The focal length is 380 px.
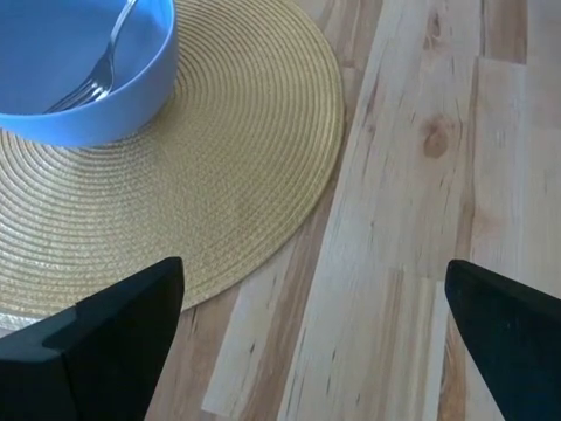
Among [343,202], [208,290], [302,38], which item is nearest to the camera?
[208,290]

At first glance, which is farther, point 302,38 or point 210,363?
point 302,38

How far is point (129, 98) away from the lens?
0.765 ft

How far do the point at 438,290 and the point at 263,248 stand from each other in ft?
0.395

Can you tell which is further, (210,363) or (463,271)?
(210,363)

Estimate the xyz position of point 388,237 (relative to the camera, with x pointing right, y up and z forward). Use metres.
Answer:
(0.076, -0.019, 0.264)

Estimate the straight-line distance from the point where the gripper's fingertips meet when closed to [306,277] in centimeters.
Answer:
14.6

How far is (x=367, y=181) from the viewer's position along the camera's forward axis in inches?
11.17

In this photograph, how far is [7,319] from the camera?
9.54 inches

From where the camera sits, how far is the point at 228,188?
0.282 m

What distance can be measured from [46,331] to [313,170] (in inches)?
9.38

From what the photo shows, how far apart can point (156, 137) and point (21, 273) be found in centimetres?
13.4

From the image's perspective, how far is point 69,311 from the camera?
73 mm

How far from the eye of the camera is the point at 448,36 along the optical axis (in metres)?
0.352

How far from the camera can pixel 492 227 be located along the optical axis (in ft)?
0.874

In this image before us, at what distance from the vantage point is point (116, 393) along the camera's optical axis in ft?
0.238

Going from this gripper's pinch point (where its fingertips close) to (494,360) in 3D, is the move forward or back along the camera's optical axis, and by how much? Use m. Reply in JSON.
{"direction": "back", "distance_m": 0.024}

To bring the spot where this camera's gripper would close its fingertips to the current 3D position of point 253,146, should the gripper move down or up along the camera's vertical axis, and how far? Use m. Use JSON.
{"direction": "up", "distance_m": 0.070}

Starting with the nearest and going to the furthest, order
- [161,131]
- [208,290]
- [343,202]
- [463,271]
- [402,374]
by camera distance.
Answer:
1. [463,271]
2. [402,374]
3. [208,290]
4. [343,202]
5. [161,131]

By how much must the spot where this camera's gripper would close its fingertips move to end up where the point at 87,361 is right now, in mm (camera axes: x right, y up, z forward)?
(-45, -5, -46)

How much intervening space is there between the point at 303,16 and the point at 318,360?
0.308 meters

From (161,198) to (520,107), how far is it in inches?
11.89

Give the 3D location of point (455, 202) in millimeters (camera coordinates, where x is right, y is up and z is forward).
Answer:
(129, 6, 275)

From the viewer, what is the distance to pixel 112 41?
1.012 feet

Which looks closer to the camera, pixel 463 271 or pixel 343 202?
pixel 463 271

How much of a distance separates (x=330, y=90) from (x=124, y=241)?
0.666ft

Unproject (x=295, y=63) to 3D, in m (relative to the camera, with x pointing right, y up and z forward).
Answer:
(0.013, 0.130, 0.336)
